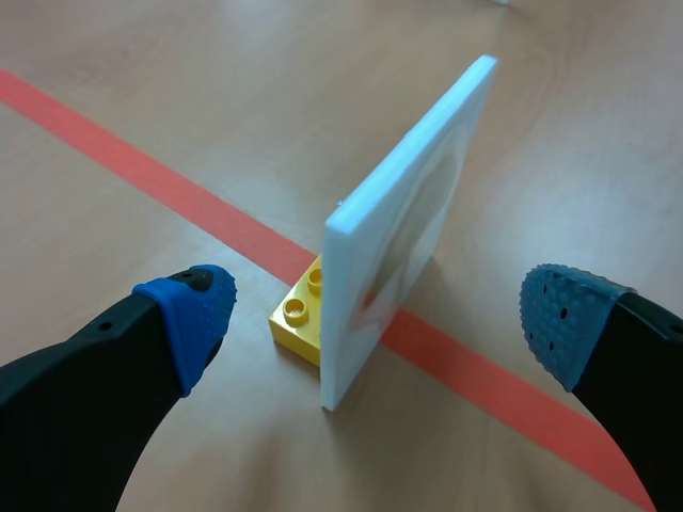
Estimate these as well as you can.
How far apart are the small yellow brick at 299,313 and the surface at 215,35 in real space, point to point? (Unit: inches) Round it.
Close to 9 in.
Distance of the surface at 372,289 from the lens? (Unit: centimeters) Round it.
Somewhere near 12 cm.
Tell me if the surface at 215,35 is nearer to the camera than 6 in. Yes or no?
no
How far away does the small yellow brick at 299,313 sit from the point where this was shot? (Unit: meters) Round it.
The depth is 0.16 m.
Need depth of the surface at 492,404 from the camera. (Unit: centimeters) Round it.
Maybe 16 cm.
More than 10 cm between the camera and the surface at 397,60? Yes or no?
yes
